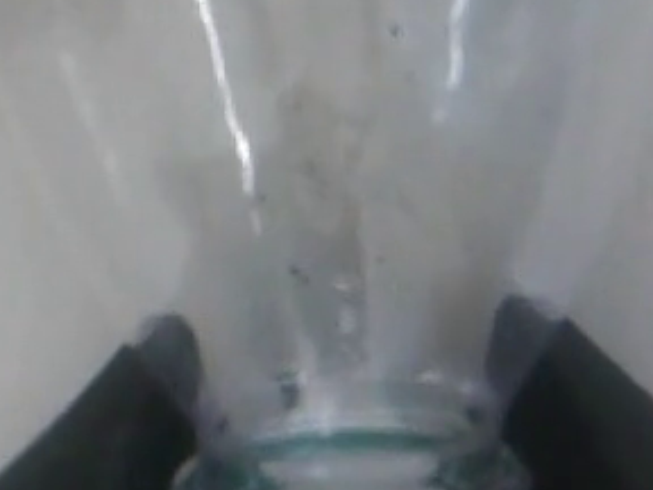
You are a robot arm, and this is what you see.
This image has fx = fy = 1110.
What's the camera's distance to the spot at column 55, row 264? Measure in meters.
Approx. 0.14 m
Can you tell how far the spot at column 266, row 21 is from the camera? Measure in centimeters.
Approx. 12 cm
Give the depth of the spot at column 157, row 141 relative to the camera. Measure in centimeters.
Approx. 12 cm
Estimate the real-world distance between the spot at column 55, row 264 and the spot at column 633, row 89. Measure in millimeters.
Approx. 72 mm
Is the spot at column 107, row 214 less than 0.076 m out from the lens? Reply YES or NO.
NO
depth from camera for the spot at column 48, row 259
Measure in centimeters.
Approx. 14 cm
